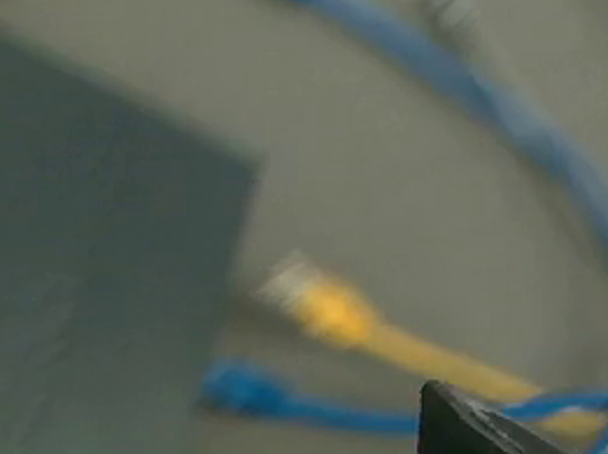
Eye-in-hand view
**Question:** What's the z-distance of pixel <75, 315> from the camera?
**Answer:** I'd estimate 0.248 metres.

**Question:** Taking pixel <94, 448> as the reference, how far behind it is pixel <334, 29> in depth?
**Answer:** The gap is 0.136 metres.

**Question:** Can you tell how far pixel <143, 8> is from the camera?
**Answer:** The camera is 0.329 metres from pixel <143, 8>.

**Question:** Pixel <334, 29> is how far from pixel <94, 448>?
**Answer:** Around 0.205 metres, point to point.

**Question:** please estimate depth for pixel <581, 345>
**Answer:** Roughly 0.385 metres.

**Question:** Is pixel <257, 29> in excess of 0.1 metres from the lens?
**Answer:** yep

